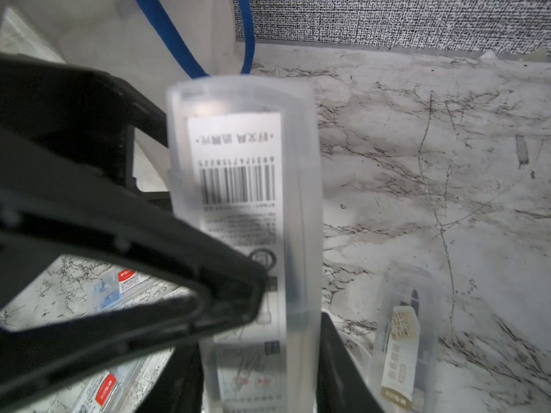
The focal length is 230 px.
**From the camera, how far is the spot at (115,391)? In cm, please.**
roughly 22.6 cm

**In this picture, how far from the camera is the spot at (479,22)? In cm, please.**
roughly 33.8 cm

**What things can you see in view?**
I see a translucent plastic case with a barcode label, black gripper fingers, other small plastic cases, a translucent container with a blue strip, and a marble-patterned surface.

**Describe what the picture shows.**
A black gripper is at a translucent plastic case with a white barcode label, above a marble-patterned surface where other small cases lie.

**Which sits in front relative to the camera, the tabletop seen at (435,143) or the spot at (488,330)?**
the spot at (488,330)

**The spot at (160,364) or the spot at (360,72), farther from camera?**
the spot at (360,72)

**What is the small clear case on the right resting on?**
It is resting on the marble-patterned surface.

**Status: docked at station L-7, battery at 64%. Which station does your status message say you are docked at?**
I am docked at station L-7.

